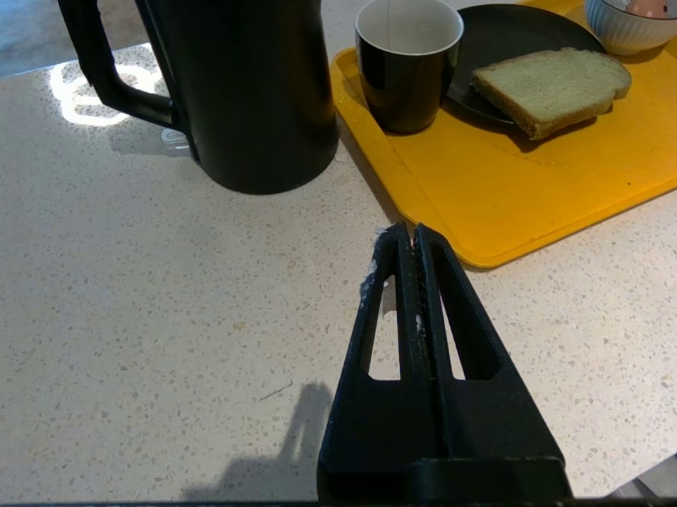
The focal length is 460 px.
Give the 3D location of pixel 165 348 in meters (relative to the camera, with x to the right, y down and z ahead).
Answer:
(-0.128, 0.070, 0.345)

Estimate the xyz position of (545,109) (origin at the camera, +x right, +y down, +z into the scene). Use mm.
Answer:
(194, -135, 414)

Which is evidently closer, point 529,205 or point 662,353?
point 662,353

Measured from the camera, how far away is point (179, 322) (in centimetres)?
35.5

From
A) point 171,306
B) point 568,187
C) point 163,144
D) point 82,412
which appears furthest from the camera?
point 163,144

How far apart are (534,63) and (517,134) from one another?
0.09 metres

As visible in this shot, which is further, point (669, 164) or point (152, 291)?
point (669, 164)

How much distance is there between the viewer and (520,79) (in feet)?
1.46

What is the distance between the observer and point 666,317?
0.34 meters

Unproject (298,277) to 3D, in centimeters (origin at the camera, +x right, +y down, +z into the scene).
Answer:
(-3.2, 1.9, 37.1)

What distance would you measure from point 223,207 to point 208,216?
16 millimetres

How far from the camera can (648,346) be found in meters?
0.33

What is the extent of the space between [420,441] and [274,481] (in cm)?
25.2

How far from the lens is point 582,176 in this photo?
0.41 m

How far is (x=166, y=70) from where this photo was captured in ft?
1.14

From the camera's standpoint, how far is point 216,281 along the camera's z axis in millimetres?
374

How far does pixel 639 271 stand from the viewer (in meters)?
0.36

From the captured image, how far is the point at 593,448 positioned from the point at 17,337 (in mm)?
421

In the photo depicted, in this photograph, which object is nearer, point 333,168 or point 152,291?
point 152,291

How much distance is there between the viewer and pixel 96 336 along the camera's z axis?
353 mm

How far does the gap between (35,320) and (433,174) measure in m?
0.35

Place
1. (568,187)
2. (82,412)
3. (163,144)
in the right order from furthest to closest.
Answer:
(163,144), (568,187), (82,412)

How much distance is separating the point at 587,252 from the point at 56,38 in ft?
7.60
